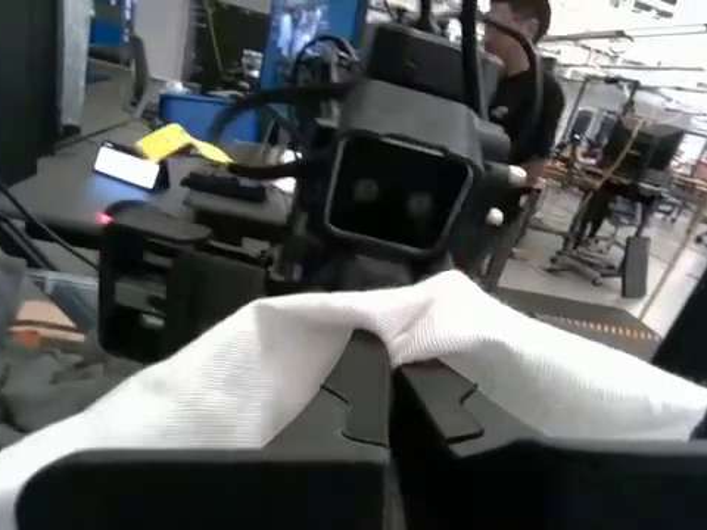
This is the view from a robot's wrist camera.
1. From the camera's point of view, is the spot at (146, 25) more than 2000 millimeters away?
Yes.
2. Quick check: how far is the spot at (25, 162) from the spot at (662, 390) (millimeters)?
3734 millimeters.
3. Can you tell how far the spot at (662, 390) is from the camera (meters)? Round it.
0.09 meters.
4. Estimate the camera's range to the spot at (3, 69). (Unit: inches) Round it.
103 inches.
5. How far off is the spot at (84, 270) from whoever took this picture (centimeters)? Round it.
51 centimeters.
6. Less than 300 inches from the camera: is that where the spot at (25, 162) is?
Yes.
